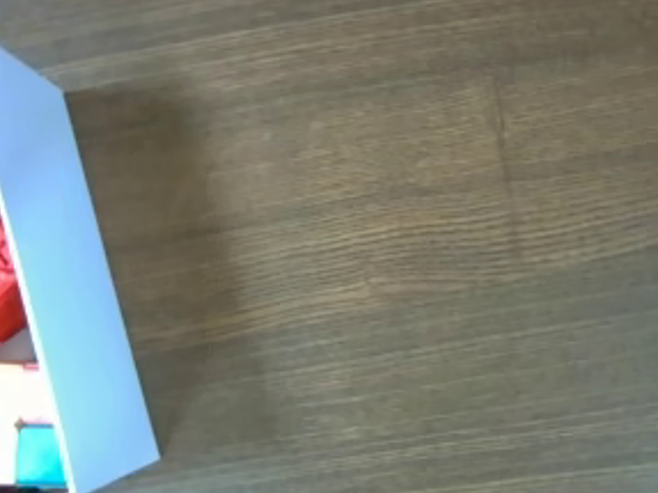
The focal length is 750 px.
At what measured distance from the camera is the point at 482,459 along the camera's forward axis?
0.347 metres

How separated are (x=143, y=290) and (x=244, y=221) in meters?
0.059

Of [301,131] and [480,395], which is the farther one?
[301,131]

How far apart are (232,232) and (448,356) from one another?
12.2cm

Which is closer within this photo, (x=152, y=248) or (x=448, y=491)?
(x=448, y=491)

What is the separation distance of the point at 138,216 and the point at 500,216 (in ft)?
0.587

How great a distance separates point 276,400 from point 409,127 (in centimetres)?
14.9

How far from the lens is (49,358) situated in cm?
28.6

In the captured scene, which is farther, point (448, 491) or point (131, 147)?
point (131, 147)

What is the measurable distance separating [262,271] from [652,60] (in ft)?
0.733

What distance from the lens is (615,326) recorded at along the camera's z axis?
348 mm

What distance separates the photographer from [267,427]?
0.361 m

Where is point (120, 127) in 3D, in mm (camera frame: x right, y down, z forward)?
(-103, -60, 388)

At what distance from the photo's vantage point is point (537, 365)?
350 mm

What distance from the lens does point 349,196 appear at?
37.1 cm

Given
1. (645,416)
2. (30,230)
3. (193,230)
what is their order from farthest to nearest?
(193,230) > (645,416) > (30,230)

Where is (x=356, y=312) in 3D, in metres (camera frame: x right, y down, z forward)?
(0.014, 0.032, 0.363)

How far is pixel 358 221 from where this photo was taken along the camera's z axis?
0.369 meters

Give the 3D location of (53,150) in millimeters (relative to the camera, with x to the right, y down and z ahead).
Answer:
(-123, -44, 355)

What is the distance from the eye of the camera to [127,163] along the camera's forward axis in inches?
15.18

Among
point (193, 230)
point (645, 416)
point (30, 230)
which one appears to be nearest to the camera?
point (30, 230)

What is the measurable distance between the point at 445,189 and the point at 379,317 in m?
0.071

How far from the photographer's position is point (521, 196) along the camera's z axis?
14.22 inches
